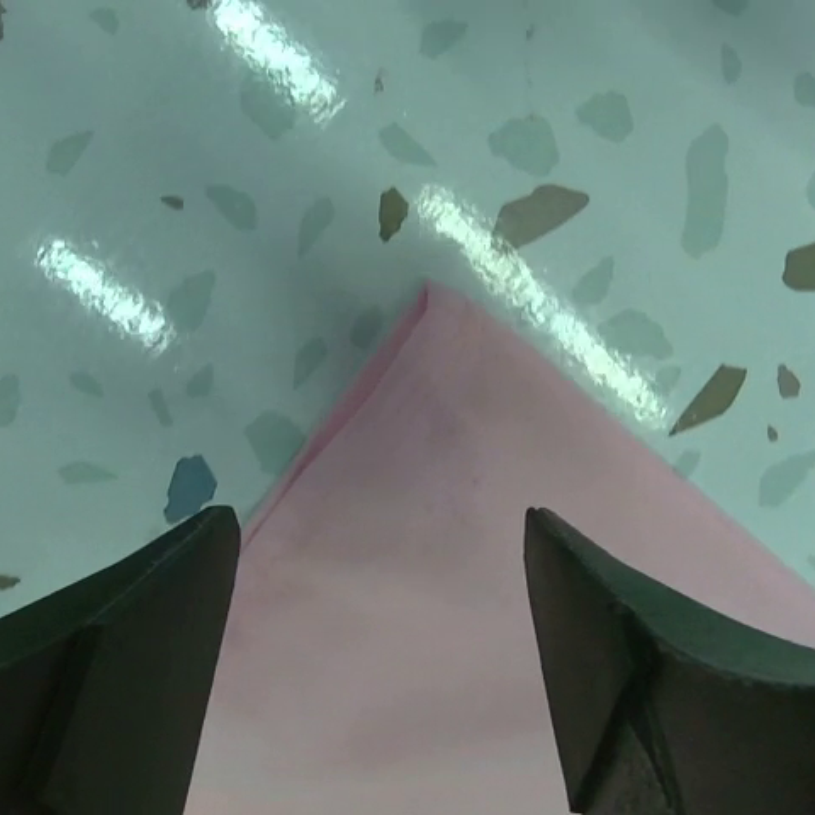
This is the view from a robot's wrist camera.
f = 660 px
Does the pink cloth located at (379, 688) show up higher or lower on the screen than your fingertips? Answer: lower
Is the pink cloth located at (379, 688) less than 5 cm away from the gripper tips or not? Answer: no
